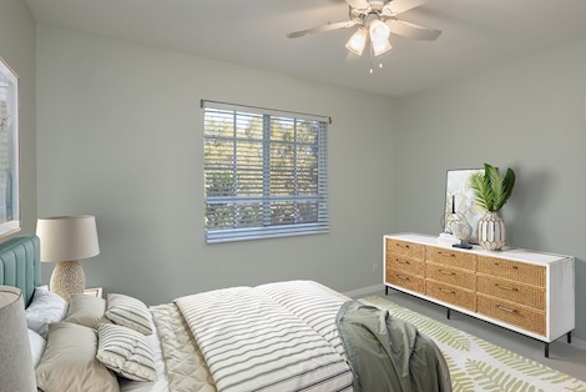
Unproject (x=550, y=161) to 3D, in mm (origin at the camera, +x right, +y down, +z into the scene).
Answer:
(2417, -324, 2920)

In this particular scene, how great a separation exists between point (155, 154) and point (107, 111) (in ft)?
1.67

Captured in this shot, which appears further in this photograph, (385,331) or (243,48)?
(243,48)

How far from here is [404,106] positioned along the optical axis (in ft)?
14.8

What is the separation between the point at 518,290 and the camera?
271cm

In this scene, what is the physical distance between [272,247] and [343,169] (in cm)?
135

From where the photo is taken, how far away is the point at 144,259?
10.5 ft

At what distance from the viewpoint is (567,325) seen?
264 centimetres

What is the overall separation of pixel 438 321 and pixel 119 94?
372cm

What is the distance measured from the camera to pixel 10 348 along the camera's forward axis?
0.62 m

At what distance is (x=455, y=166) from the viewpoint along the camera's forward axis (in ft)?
12.5

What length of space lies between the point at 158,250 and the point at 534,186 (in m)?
3.64

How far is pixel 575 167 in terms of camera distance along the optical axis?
275 centimetres

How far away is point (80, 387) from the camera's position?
1298 mm

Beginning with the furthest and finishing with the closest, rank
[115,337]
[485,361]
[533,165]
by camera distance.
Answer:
[533,165]
[485,361]
[115,337]

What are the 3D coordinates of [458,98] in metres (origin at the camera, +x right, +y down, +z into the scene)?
(1.96, -1.16, 3.77)

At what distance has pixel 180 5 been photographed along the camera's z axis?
2436 mm

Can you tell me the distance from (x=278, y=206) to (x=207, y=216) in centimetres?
81

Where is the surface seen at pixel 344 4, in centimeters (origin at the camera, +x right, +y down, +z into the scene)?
(37, -134, 230)

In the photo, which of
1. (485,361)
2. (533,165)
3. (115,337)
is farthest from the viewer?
(533,165)

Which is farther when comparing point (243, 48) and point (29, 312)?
point (243, 48)

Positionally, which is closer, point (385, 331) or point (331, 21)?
point (385, 331)

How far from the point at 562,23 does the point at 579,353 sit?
269cm
